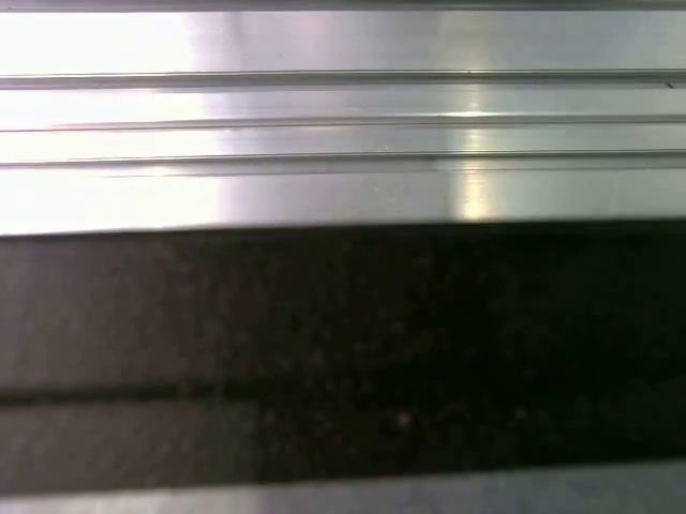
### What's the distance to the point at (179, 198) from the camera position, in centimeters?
It's 19.0 cm away.

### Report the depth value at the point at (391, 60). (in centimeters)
About 19.9 cm.

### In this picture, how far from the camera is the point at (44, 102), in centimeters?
Its depth is about 19.3 cm.

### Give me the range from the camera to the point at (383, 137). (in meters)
Around 0.198 m.

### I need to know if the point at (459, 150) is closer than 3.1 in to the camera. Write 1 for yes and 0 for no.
0

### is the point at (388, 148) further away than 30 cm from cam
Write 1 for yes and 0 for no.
0

